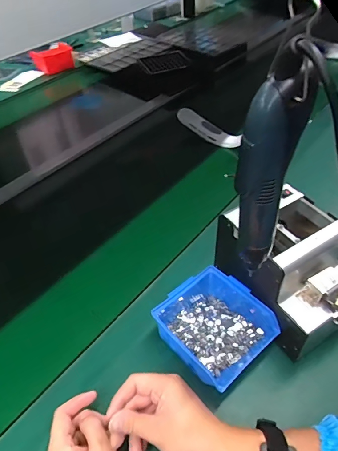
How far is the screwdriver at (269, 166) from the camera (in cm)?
27.8
